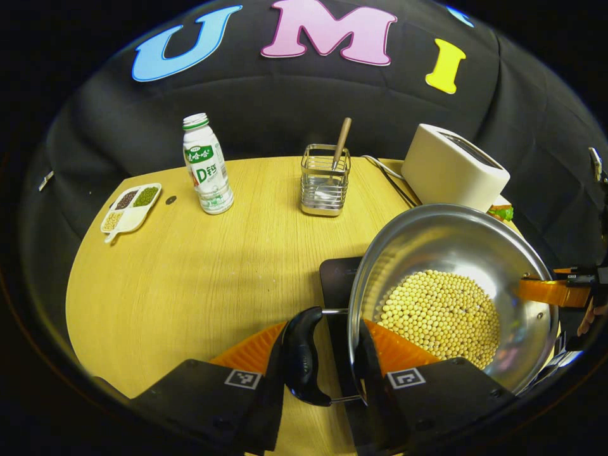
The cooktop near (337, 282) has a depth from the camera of 7.9 inches.
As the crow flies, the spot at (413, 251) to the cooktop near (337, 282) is 3.5 inches.
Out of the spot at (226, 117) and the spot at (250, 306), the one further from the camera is the spot at (226, 117).
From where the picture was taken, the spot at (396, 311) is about 6.5 inches away.
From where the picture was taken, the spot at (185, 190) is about 16.5 inches away.
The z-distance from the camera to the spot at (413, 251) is 7.4 inches.
